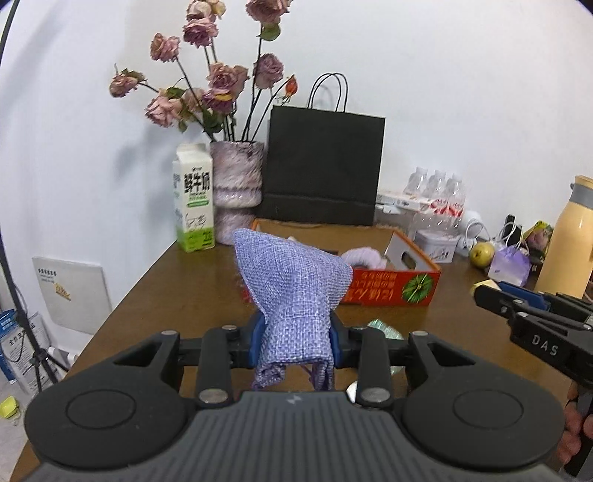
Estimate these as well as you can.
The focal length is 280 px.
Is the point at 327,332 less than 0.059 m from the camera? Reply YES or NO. NO
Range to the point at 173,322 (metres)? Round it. about 0.36 m
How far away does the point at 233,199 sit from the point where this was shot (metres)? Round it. about 0.59 m
